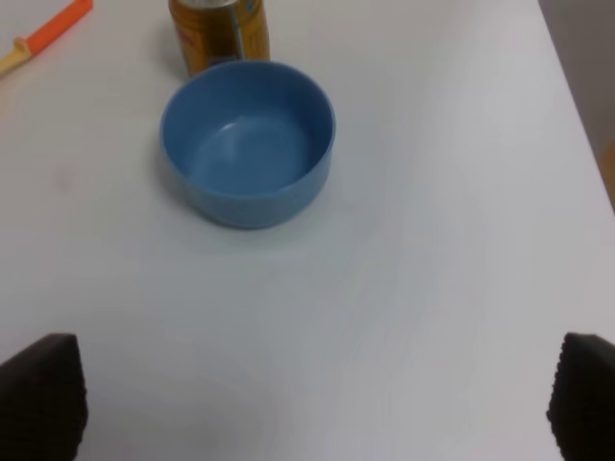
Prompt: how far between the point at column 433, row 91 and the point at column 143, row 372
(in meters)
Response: approx. 0.311 m

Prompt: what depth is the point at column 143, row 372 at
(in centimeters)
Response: approx. 36.2 cm

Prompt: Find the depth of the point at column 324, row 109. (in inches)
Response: approx. 16.2 in

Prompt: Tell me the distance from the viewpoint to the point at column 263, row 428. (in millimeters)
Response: approx. 348 mm

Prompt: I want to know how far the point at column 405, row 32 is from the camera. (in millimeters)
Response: approx. 517 mm

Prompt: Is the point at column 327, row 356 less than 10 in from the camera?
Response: no

